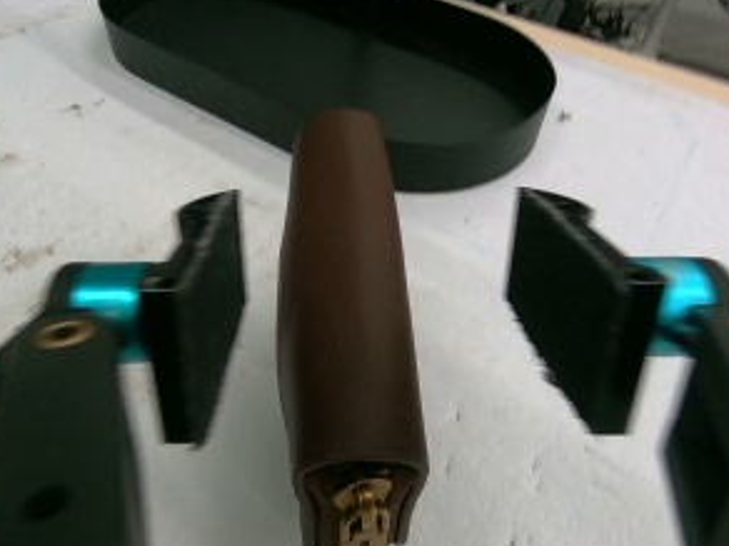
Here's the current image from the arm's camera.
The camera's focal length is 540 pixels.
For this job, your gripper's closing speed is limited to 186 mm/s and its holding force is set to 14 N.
For this image, is the brown leather pouch near (343, 325) less than 200 millimeters away from the camera? yes
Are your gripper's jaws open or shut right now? Open
Work out how far the surface at (265, 153) is from the brown leather pouch near (343, 325). A rough figure will do. approximately 178 millimeters
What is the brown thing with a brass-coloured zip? It looks like a brown leather pouch or wallet.
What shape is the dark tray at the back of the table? It is a long oval with rounded ends and a low upright rim.
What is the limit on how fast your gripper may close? Your gripper may close at up to 186 mm/s.
